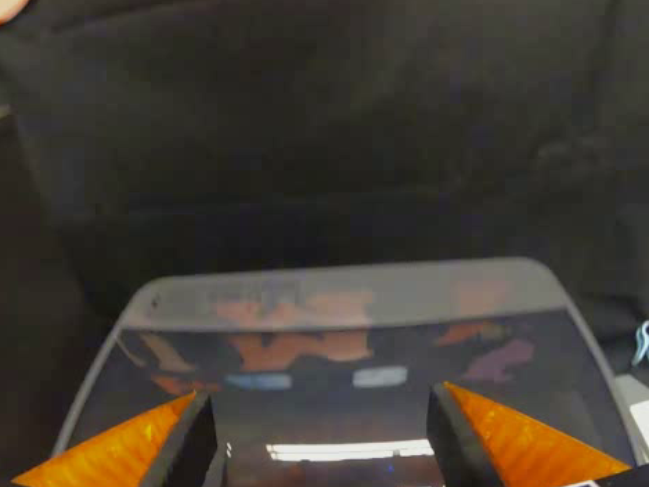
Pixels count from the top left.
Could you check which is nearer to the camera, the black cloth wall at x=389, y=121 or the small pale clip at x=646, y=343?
black cloth wall

